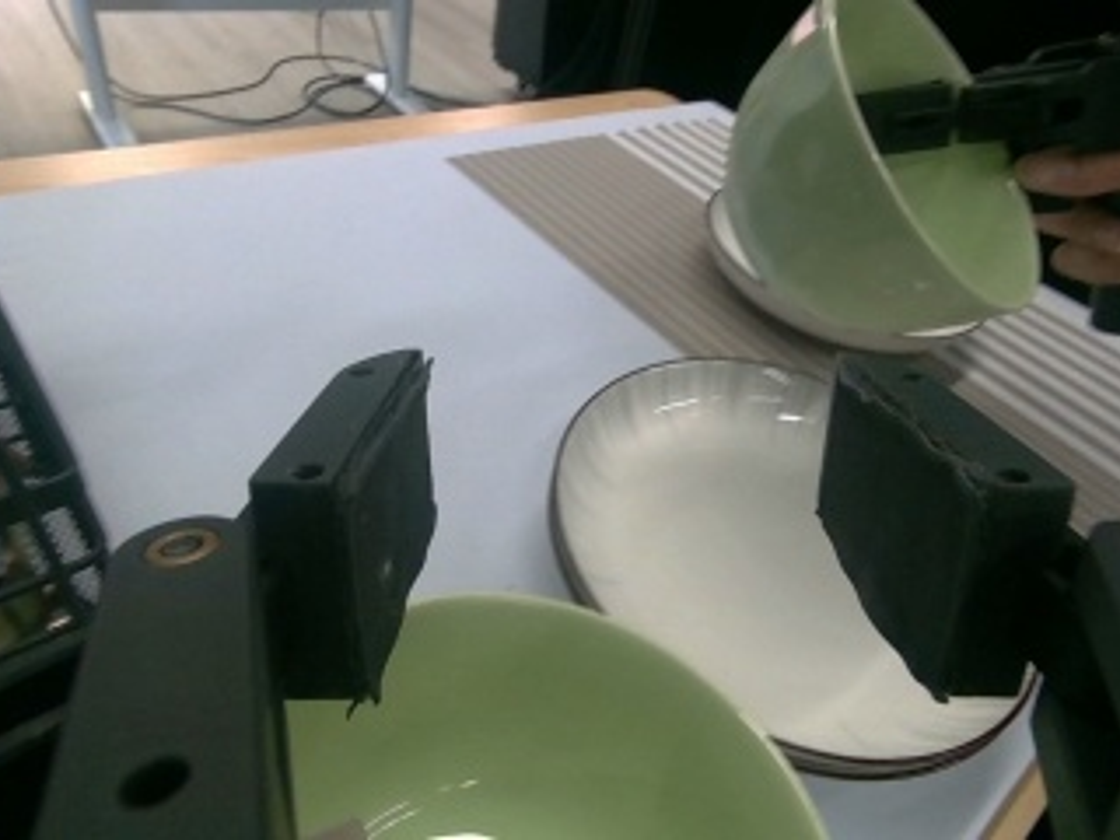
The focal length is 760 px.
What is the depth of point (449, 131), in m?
0.609
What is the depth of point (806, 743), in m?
0.234
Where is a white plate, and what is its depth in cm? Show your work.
Location: (691, 544)
Edge pixels: (633, 375), (873, 774)
Apparent size = √((873 - 633)² + (774 - 375)²) = 466 px
Physical size ≈ 17.3 cm
Depth = focal length · physical size / apparent size = 760 · 17.3 / 466 = 28.2 cm
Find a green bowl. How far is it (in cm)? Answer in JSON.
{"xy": [547, 733], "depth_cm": 19.5}
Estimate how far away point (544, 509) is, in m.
0.311
